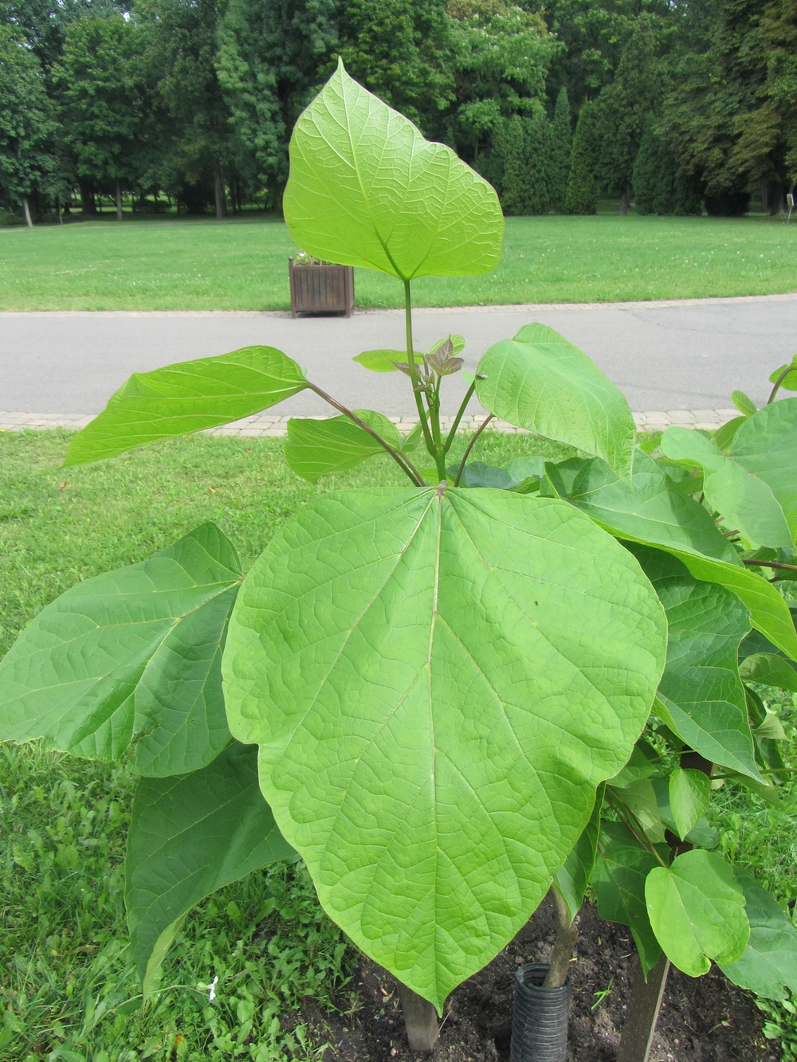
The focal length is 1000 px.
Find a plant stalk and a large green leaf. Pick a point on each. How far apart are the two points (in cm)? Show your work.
Plant stalk: at (375, 436), depth ≈ 69.2 cm
Large green leaf: at (440, 708), depth ≈ 62.2 cm
Offset across the image ≈ 18.2 cm
Depth offset = 69.2 - 62.2 = 7.0 cm
Distance = √(offset across the image² + depth offset²) = √(18.2² + 7.0²) = 19.5 cm
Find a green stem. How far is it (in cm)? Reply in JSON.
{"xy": [414, 374], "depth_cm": 68.5}
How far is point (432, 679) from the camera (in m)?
0.626
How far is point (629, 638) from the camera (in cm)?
62.7
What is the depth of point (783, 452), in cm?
68.4
